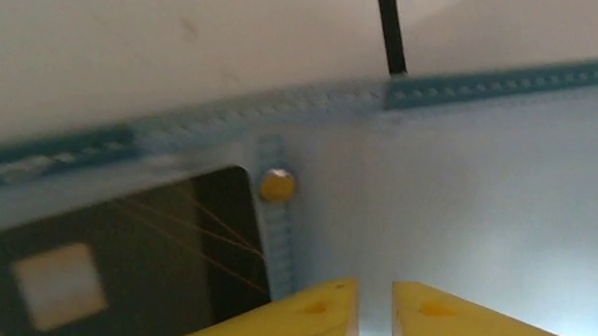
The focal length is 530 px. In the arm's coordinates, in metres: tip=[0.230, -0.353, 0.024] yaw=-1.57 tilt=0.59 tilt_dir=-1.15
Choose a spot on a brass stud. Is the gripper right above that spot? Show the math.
Brass stud: pixel (277, 185)
Going straight down, the gripper lands at: (346, 278)
Gap right in the image: about -0.013 m
Gap up in the image: about 0.022 m
Image right, in the arm's axes = (cos(yaw), sin(yaw)) = (cos(-1.57), sin(-1.57)) = (0.001, -1.000)
Image up, in the arm's axes = (-sin(yaw), cos(yaw)) = (1.000, 0.001)
Move = gap right * image right + gap up * image up = -0.013 * (0.001, -1.000) + 0.022 * (1.000, 0.001) = (0.022, 0.013) m
Target = tip + move = (0.230, -0.353) + (0.022, 0.013) = (0.252, -0.340) m
Distance to move = sqrt(0.022^2 + 0.013^2) = 0.026 m
Lined up (within 0.02 m)? 0.026 >= 0.02, so no
